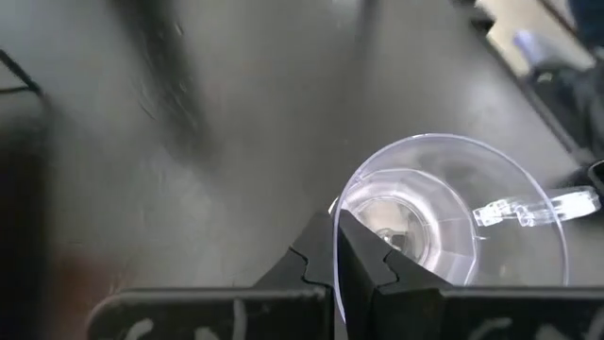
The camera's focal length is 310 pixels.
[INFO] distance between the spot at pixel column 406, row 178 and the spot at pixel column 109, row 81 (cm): 22
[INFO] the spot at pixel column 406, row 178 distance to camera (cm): 15
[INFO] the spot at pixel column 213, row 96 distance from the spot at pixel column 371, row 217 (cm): 15
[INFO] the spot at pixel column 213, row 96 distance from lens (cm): 23
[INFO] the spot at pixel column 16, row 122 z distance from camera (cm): 21
